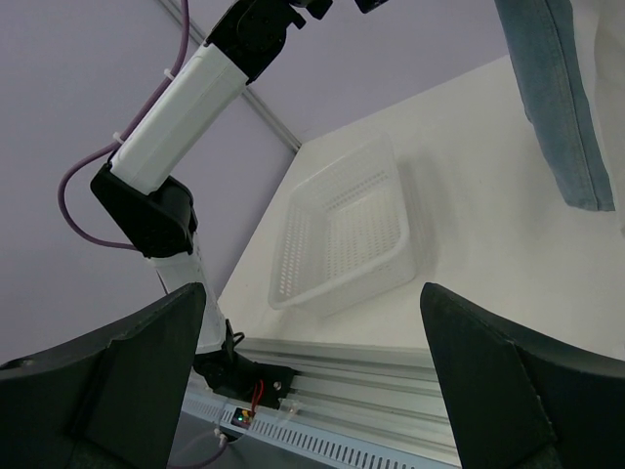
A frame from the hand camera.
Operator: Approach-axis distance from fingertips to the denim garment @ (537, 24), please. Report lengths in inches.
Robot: approx. 13.3 inches
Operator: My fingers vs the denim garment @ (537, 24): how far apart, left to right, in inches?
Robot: right: 9.1 inches
